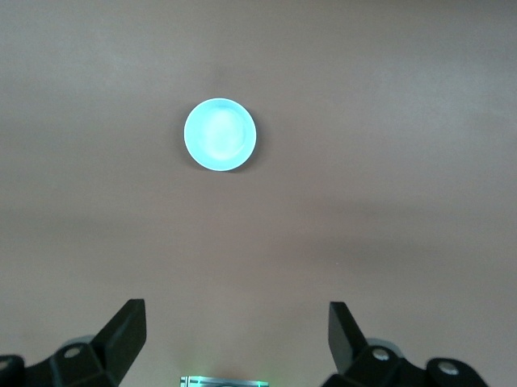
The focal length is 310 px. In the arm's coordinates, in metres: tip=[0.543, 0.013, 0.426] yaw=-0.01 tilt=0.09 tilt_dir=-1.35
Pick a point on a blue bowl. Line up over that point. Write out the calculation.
Blue bowl: at (220, 134)
Going straight down, the gripper lands at: (247, 179)
Offset right in the picture ~ -0.046 m
Offset up in the picture ~ 0.084 m
Picture right, in the arm's axes = (cos(yaw), sin(yaw)) = (cos(-0.01), sin(-0.01)) = (1.000, -0.010)
Picture up, in the arm's axes = (-sin(yaw), cos(yaw)) = (0.010, 1.000)
Move = offset right * picture right + offset up * picture up = -0.046 * (1.000, -0.010) + 0.084 * (0.010, 1.000) = (-0.045, 0.084) m
New position = tip + move = (0.543, 0.013) + (-0.045, 0.084) = (0.498, 0.097) m
Length of the move = sqrt((-0.045)**2 + 0.084**2) = 0.095 m
Lined up before the move (within 0.02 m)? 0.095 >= 0.02, so no
